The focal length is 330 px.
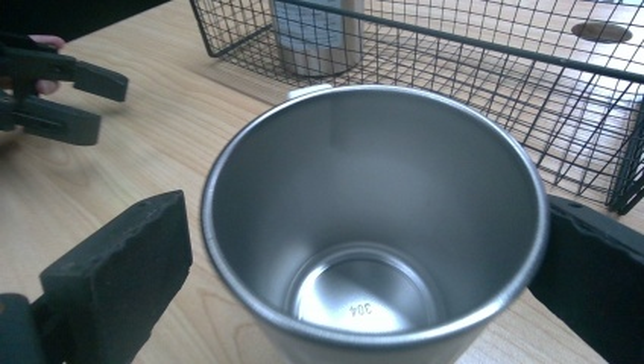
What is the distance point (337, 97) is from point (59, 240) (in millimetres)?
214

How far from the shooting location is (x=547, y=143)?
0.743 feet

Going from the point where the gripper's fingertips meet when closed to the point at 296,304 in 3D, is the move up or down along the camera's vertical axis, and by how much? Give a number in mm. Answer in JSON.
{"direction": "down", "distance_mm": 39}

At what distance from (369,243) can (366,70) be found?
0.224 metres

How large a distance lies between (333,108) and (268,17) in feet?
1.292

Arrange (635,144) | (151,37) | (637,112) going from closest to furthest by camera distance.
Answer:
(635,144), (637,112), (151,37)

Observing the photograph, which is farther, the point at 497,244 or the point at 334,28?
the point at 334,28

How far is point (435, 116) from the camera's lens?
9.7 centimetres

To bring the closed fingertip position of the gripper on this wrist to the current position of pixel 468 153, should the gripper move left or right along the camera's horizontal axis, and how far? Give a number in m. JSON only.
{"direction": "right", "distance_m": 0.033}

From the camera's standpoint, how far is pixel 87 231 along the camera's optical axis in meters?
0.213

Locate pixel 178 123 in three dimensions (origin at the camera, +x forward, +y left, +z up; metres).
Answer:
(0.289, 0.125, 0.051)

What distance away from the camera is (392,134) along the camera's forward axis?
4.24 inches

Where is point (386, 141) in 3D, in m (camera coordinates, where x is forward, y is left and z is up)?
(0.111, -0.022, 0.013)

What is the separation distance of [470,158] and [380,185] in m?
0.036

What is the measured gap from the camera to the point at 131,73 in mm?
366

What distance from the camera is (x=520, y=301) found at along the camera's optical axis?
0.161 m

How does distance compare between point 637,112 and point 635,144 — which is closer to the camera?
point 635,144

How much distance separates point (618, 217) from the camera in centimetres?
18.4

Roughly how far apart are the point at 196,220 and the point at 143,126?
132mm

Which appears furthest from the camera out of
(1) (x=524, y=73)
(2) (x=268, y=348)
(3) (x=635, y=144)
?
(1) (x=524, y=73)

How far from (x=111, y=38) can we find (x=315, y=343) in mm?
525

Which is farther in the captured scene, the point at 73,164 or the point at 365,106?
the point at 73,164

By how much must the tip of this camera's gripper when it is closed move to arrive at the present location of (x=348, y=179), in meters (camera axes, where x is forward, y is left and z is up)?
(0.011, -0.001, 0.007)

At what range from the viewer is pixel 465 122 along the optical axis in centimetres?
9.1

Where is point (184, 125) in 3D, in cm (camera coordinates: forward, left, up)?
(28.7, 11.9, 4.9)

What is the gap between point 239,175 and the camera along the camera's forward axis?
0.302ft

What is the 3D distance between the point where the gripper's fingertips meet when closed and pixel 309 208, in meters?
0.017
